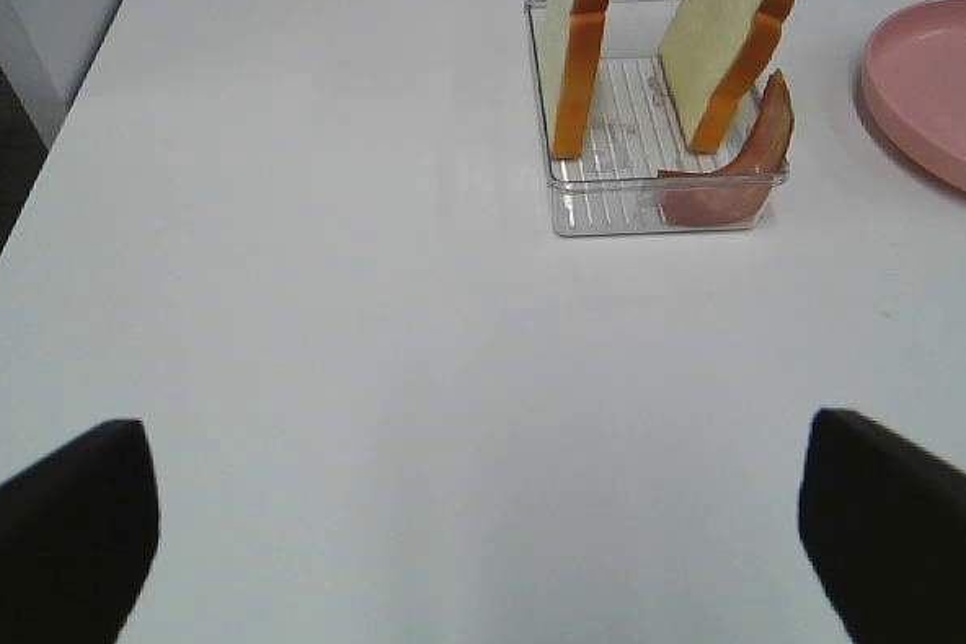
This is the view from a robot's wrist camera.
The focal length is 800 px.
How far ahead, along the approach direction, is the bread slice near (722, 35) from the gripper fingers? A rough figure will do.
41cm.
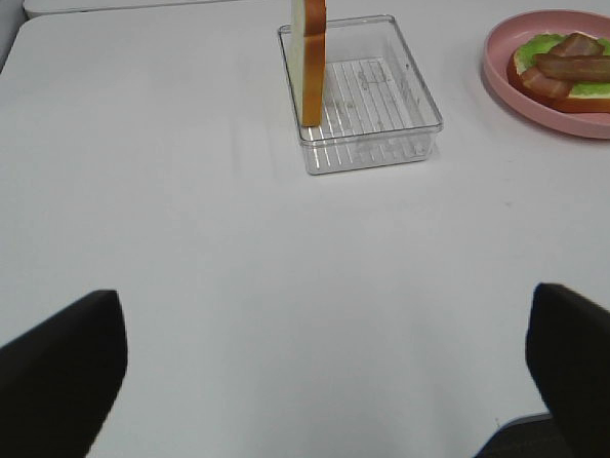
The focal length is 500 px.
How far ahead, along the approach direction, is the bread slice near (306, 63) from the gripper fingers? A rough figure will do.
38cm.
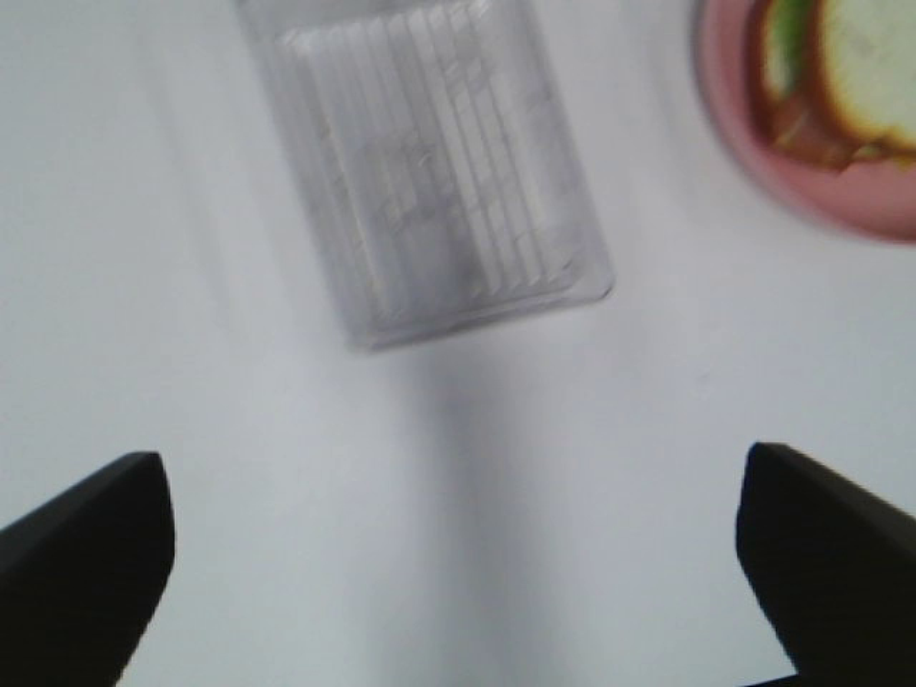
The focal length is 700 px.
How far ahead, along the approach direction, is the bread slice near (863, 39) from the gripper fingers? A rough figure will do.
30cm.
